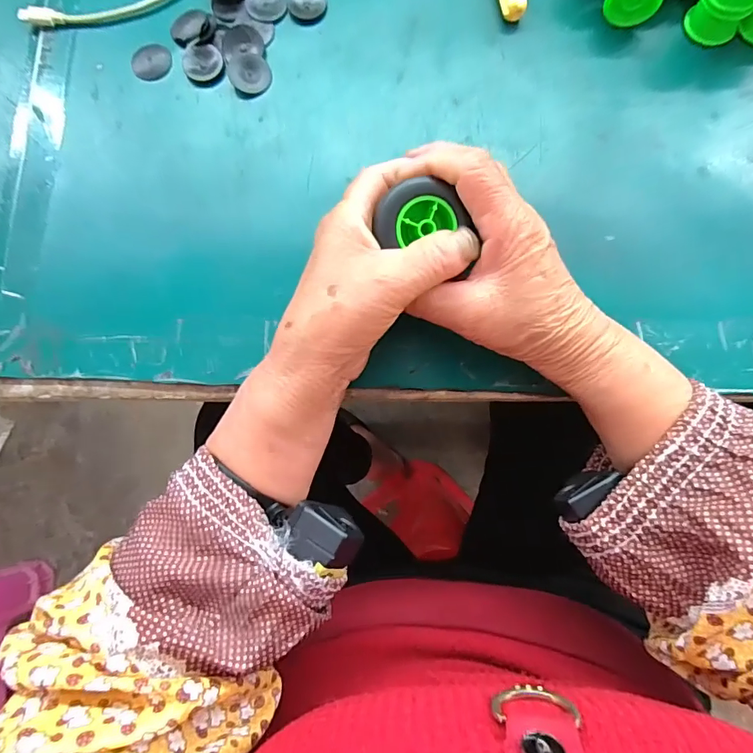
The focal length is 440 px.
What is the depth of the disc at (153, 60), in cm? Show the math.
Endpoints: (130, 62), (172, 62)
Physical size ≈ 2.9 cm
Size in the image = 172 - 130 = 42 px
Depth = focal length · physical size / size in the image = 440 · 2.9 / 42 = 30.4 cm
